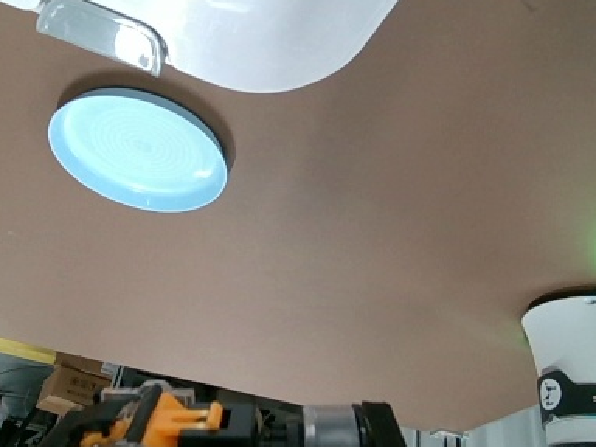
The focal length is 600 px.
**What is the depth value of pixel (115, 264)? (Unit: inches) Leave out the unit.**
34.2

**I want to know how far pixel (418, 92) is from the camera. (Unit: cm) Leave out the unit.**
51.8

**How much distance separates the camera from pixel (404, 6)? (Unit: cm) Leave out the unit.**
44.7

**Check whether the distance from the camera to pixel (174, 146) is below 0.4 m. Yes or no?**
no

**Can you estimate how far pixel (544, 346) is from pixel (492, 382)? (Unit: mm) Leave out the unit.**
316

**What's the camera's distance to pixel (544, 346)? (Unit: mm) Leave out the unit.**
778

